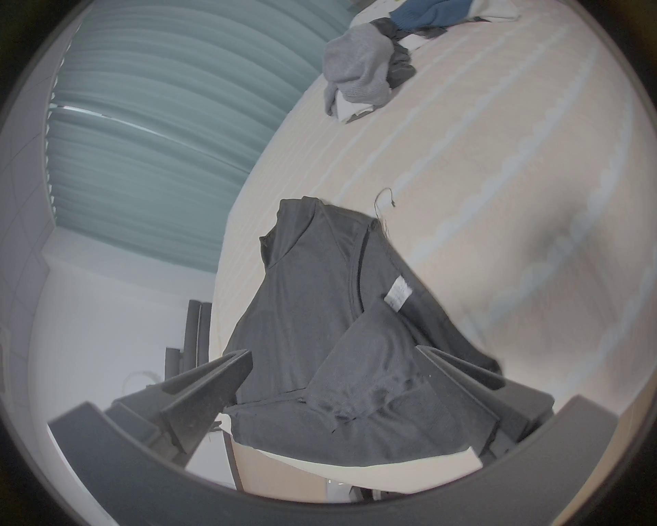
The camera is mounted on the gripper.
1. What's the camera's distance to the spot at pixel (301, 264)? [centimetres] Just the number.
28.2
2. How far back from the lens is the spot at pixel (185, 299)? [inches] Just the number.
76.4
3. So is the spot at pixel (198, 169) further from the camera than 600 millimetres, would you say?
yes
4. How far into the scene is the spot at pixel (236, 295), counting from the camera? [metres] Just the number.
0.566
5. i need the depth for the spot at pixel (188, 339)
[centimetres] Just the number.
164.9
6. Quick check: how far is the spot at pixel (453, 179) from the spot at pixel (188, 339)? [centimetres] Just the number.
251.7
